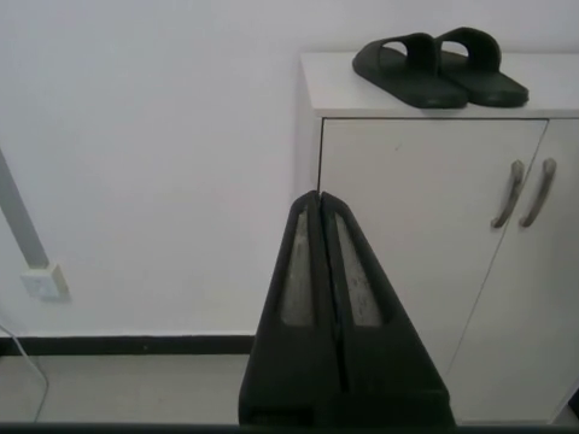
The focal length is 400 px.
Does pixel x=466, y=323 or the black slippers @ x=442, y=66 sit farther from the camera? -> pixel x=466, y=323
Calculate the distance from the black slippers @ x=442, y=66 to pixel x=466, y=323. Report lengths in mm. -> 316 mm
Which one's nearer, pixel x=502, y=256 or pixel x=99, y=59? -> pixel x=502, y=256
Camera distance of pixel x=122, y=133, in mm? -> 585 mm
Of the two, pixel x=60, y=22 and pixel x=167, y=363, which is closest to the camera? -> pixel x=60, y=22
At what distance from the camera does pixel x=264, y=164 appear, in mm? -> 620 mm
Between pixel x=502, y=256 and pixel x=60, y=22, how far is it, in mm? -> 615 mm
